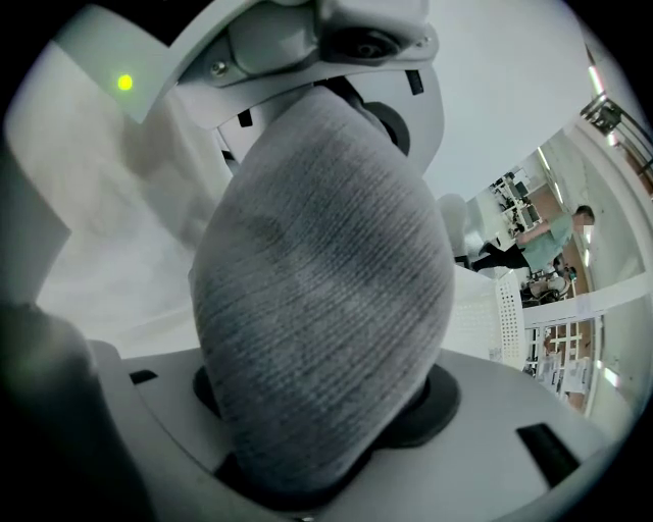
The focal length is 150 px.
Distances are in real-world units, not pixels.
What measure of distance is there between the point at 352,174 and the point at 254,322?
0.245 feet

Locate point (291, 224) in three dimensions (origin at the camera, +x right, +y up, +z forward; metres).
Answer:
(-0.016, 0.016, 0.068)

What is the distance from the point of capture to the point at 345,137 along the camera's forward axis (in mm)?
63

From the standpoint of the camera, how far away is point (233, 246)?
67 millimetres

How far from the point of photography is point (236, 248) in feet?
0.219

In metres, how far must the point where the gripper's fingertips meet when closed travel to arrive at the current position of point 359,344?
0.061

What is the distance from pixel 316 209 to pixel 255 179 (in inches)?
1.54

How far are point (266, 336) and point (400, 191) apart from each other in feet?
0.277

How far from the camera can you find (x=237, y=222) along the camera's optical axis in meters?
0.071

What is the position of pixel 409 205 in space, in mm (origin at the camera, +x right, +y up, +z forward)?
(38, 25, 64)

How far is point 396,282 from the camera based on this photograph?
61 millimetres

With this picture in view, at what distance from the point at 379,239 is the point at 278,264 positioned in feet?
0.145

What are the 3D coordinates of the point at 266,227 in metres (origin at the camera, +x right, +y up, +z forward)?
(-0.028, 0.015, 0.069)

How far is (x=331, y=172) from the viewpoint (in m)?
0.065

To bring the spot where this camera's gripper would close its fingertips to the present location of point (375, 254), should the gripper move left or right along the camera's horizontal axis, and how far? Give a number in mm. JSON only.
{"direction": "right", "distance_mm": 27}

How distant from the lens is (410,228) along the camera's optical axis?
0.063m

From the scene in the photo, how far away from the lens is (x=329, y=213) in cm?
6.5

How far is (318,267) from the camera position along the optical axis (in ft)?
0.206

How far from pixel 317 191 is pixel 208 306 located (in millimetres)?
72

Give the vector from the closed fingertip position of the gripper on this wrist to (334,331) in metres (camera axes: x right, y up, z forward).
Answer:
(0.010, 0.026, -0.053)

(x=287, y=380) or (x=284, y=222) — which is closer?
(x=287, y=380)

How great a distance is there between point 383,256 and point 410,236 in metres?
0.016
